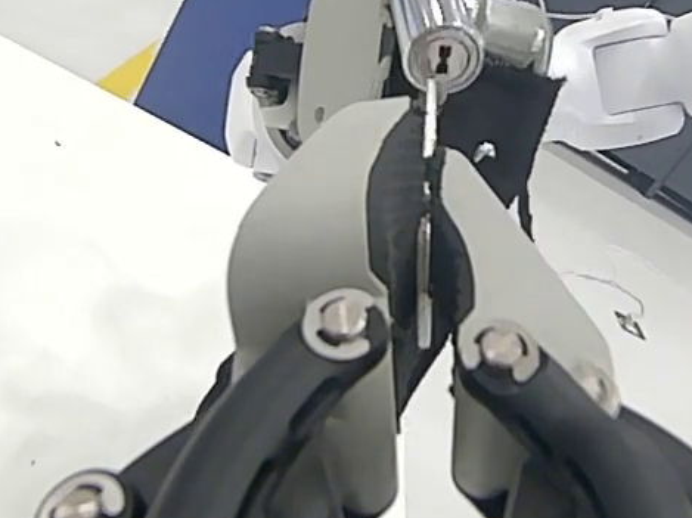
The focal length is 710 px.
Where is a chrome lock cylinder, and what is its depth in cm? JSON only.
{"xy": [441, 21], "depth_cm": 16.6}
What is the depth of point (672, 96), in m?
0.569
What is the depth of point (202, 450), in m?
0.077
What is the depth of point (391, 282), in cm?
11.2
